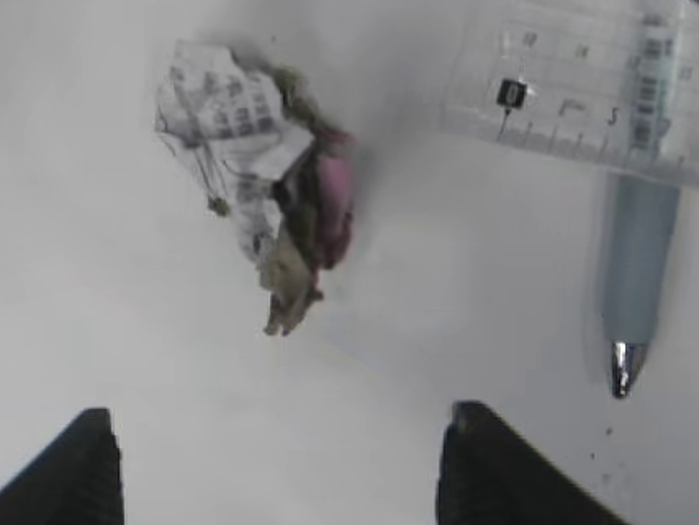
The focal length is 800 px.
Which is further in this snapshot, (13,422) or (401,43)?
(13,422)

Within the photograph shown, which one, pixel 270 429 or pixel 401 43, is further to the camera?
pixel 270 429

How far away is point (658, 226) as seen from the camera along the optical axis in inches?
6.90

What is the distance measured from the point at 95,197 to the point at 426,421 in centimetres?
10.1

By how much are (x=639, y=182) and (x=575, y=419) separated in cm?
6.5

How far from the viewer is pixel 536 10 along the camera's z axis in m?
0.159

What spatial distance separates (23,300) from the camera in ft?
0.666

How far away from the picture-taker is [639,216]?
0.175 m

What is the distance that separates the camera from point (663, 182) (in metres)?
0.170

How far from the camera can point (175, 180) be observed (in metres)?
0.187

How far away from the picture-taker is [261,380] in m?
0.208

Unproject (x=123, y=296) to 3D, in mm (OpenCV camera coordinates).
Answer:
(-57, 9, 201)

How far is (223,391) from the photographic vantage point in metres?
0.210

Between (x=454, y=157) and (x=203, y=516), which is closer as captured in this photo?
(x=454, y=157)

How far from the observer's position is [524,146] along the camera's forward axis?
0.167m

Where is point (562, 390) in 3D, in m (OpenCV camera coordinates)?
(0.052, 0.031, 0.203)

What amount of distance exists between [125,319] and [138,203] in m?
0.033

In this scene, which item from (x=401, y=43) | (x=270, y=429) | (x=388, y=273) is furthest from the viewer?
(x=270, y=429)

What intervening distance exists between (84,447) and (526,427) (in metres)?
0.135

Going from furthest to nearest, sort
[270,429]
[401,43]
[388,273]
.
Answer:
[270,429] → [388,273] → [401,43]

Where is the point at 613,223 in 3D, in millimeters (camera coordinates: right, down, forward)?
(58, -9, 183)
